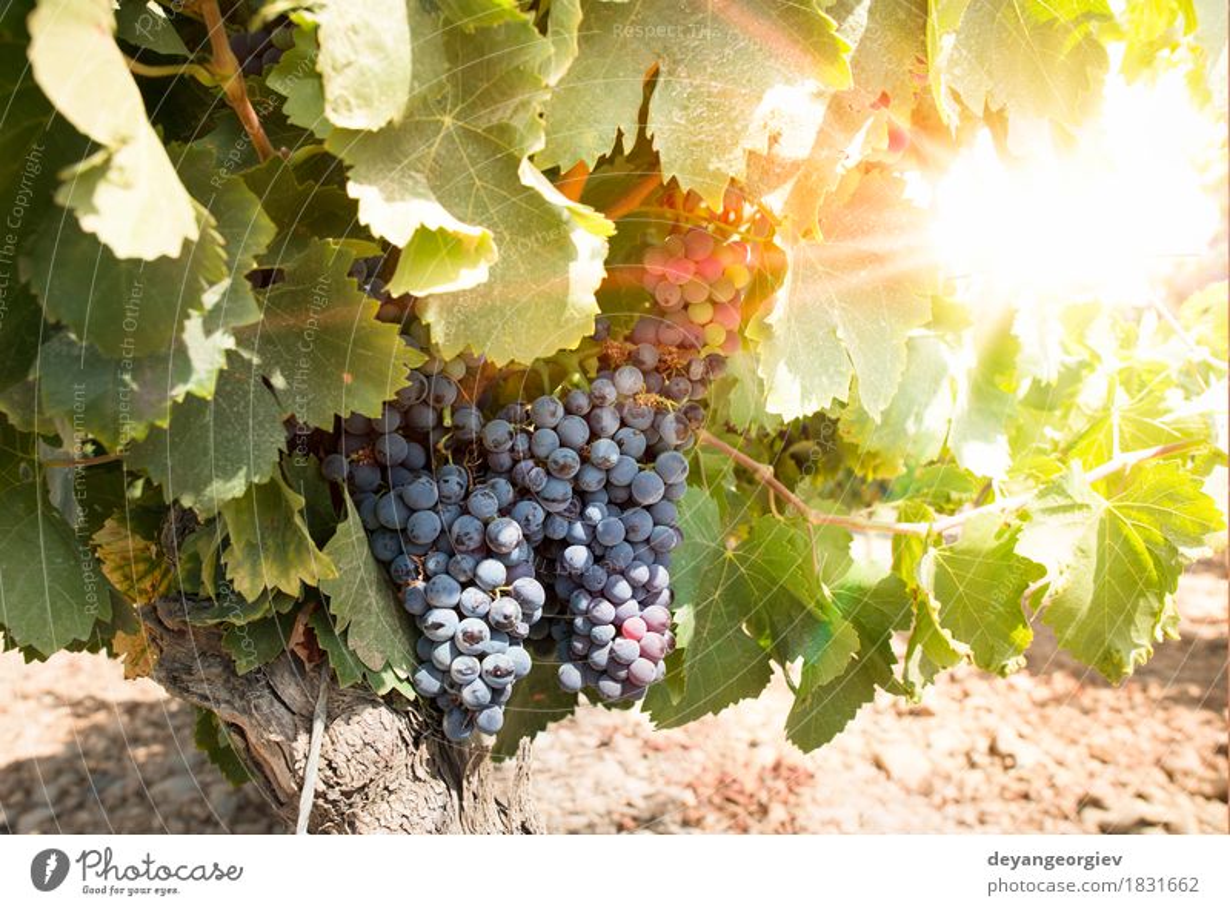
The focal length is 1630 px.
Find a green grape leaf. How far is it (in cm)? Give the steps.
Pixel: (478, 197)
Edge pixels: (426, 13), (525, 360)
Apparent size = sqrt((525 - 426)^2 + (360 - 13)^2) = 361 px
Real size ≈ 12.7 cm
Distance from the camera = focal length * real size / apparent size = 1630 * 12.7 / 361 = 57.3 cm
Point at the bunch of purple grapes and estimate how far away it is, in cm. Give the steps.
Pixel: (545, 498)
Edge pixels: (420, 692), (711, 235)
Apparent size = sqrt((711 - 420)^2 + (692 - 235)^2) = 542 px
Real size ≈ 21.7 cm
Distance from the camera = focal length * real size / apparent size = 1630 * 21.7 / 542 = 65.3 cm
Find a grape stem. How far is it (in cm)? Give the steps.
Pixel: (938, 523)
Edge pixels: (703, 445), (1196, 445)
Apparent size = 1196 - 703 = 493 px
Real size ≈ 23.2 cm
Distance from the camera = focal length * real size / apparent size = 1630 * 23.2 / 493 = 76.7 cm
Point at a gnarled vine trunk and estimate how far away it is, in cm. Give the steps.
Pixel: (354, 744)
Edge pixels: (142, 618), (535, 830)
Apparent size = sqrt((535 - 142)^2 + (830 - 618)^2) = 447 px
Real size ≈ 18.6 cm
Distance from the camera = focal length * real size / apparent size = 1630 * 18.6 / 447 = 67.8 cm
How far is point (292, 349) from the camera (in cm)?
60.4
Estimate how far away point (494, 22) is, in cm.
55.3
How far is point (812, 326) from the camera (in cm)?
65.6
